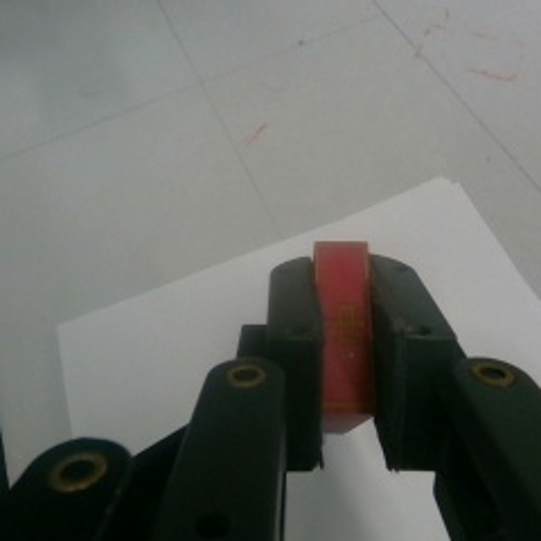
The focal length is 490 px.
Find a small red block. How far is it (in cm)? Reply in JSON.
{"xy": [341, 327], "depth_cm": 9.4}
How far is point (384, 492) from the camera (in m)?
0.135
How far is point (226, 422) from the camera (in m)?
0.061
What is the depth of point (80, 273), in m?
0.177
